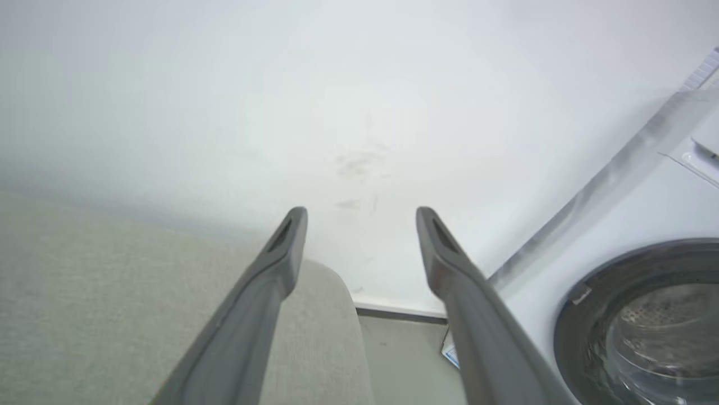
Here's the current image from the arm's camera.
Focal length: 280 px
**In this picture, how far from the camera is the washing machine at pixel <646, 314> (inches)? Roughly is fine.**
19 in

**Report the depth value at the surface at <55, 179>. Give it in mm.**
446 mm

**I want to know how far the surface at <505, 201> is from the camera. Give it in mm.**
630 mm

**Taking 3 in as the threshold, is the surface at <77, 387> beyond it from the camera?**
yep

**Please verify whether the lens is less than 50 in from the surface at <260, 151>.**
yep

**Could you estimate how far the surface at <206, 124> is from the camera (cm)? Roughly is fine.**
44 cm

